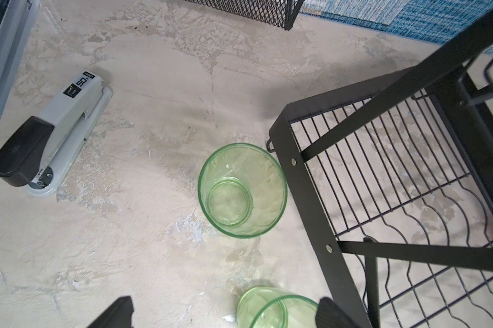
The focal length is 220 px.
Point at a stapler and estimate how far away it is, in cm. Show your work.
Position in the image: (34, 159)
Opposite edges: (16, 186), (92, 72)
Size in the image = sqrt((92 - 16)**2 + (186 - 72)**2) = 137 px
Real size ~ 14.5 cm
Depth = focal length * real size / size in the image = 220 * 14.5 / 137 = 23.3 cm
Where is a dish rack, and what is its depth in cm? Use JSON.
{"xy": [411, 157], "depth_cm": 31.8}
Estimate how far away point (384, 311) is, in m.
0.274
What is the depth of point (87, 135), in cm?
27.7
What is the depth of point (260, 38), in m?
0.348
